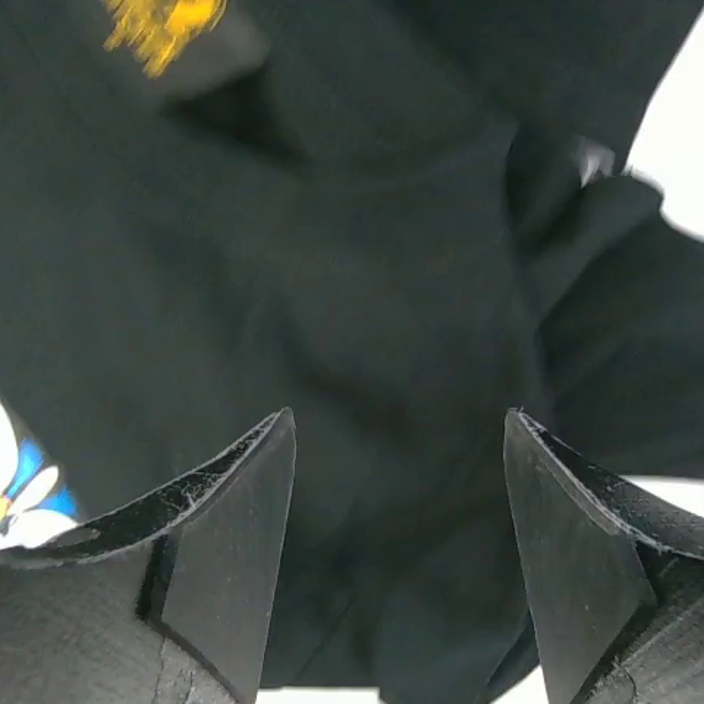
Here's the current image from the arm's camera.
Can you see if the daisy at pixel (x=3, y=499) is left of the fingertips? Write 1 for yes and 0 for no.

1

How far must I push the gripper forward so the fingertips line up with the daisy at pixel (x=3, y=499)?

The forward distance from the fingertips along the approach axis to the daisy at pixel (x=3, y=499) is 13mm.

